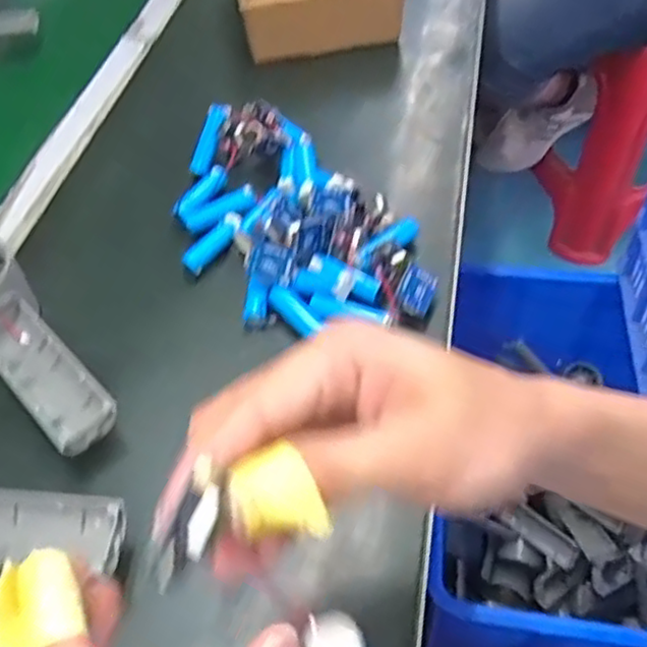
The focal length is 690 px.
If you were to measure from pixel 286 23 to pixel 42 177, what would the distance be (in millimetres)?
242

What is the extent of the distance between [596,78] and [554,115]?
109mm

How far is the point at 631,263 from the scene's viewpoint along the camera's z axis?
3.053 ft

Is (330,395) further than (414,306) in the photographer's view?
No

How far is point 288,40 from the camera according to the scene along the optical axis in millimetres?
588

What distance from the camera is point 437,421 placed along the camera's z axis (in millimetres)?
211

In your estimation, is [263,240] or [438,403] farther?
[263,240]

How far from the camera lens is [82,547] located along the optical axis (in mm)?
324

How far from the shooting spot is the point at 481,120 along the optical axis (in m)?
1.437

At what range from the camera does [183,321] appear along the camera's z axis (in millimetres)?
450

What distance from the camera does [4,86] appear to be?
27.27 inches

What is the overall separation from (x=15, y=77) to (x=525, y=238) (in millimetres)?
980

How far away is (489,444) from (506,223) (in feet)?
3.887

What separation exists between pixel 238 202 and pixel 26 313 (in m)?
0.157

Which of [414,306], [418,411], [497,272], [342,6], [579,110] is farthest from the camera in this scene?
[579,110]

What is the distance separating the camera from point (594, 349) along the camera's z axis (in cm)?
102.5

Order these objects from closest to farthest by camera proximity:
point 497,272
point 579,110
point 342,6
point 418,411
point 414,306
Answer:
1. point 418,411
2. point 414,306
3. point 342,6
4. point 497,272
5. point 579,110

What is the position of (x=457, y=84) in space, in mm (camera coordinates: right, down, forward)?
(112, -200, 571)

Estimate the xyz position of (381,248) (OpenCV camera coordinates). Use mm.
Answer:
(36, -47, 428)

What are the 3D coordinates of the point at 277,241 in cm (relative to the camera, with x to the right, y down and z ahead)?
(-3.0, -5.3, 44.3)

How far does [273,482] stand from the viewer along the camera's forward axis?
190 mm

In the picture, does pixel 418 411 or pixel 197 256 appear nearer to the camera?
pixel 418 411

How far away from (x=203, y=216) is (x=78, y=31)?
1.898 feet
